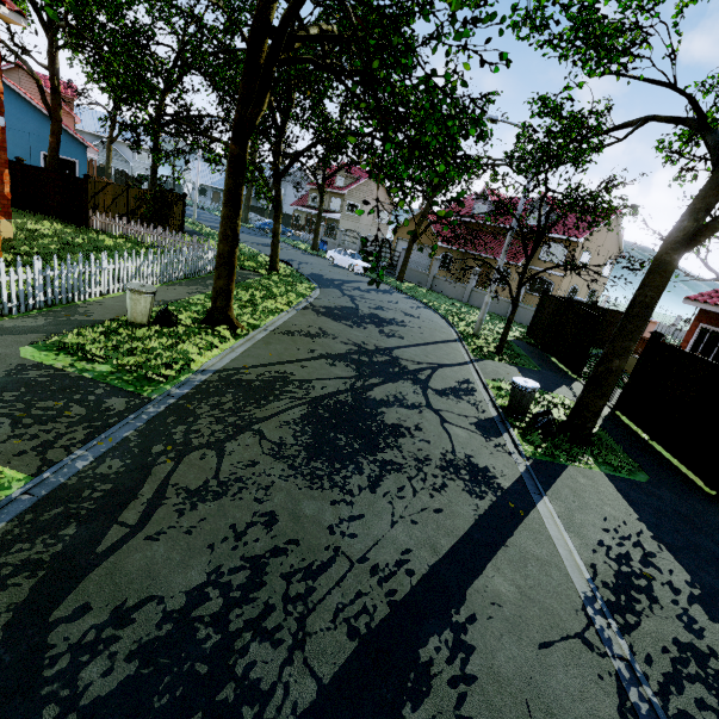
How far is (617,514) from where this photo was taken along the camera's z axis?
6611 mm

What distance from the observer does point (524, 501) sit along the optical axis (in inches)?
255

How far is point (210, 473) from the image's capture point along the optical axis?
210 inches

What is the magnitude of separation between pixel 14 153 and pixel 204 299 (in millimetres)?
23717

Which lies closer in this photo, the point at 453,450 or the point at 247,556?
the point at 247,556

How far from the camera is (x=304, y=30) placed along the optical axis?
30.3 feet

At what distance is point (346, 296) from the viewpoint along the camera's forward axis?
19.8 metres

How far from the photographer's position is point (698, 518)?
23.0 ft

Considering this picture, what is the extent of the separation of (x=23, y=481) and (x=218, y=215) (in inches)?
2165

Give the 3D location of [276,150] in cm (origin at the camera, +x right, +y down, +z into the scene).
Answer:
(-400, -1001, 1836)

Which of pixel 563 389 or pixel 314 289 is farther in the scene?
pixel 314 289

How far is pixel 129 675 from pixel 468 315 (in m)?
22.0

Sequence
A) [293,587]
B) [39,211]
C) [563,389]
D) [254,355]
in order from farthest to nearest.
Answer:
[39,211]
[563,389]
[254,355]
[293,587]

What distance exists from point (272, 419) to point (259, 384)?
1414 millimetres

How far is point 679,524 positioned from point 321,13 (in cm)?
2271

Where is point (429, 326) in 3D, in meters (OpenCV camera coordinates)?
(3.29, -1.55, 17.82)

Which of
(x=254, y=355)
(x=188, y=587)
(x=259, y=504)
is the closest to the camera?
(x=188, y=587)

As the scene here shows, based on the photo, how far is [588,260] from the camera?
33793 mm

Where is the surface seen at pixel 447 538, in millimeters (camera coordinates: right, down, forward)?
(1211, 2456, 5220)

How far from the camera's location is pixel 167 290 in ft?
41.9

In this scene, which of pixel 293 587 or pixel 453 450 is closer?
pixel 293 587

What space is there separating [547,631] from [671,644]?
5.18 ft

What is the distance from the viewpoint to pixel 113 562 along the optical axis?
12.6 ft
